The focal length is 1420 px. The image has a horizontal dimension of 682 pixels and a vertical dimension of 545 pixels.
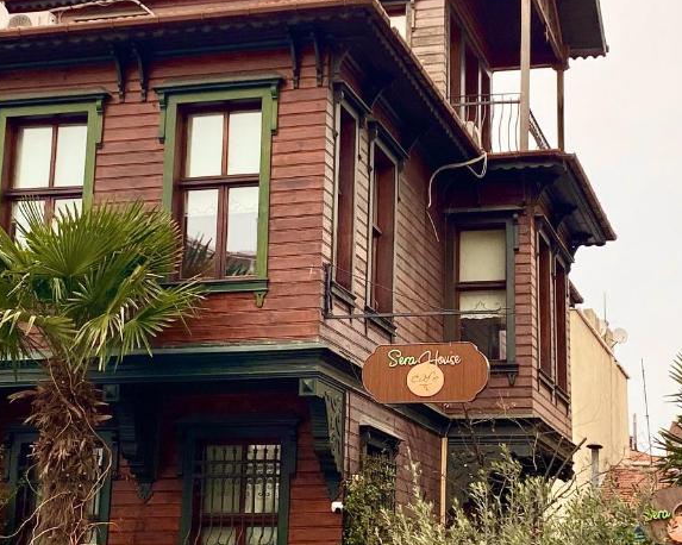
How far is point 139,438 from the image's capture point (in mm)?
14487

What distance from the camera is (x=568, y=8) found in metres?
21.9

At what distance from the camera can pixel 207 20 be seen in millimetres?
14367

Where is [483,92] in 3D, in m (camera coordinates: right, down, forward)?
(2.28, -2.88, 22.55)

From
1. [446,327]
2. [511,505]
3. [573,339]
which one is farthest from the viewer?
[573,339]

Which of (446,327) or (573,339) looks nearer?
(446,327)

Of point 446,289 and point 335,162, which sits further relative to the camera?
point 446,289

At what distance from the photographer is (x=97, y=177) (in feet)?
49.8

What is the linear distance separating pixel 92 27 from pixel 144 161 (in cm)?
149

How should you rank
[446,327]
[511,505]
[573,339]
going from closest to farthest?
1. [511,505]
2. [446,327]
3. [573,339]

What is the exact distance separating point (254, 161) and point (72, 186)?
215 centimetres

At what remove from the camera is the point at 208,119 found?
594 inches

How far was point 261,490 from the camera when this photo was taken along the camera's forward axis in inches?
571

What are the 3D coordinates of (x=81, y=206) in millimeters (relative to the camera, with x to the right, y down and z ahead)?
(-2714, -692, 14831)

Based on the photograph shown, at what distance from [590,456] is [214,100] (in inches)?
762

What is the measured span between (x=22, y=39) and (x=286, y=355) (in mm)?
4527

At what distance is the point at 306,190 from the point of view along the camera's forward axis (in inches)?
561

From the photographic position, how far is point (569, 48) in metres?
23.3

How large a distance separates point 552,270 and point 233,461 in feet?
25.9

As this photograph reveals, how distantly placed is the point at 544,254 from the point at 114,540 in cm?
847

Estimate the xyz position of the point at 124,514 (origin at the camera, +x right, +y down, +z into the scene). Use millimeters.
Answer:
(-2237, 2499, 14731)

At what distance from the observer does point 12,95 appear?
1561 centimetres
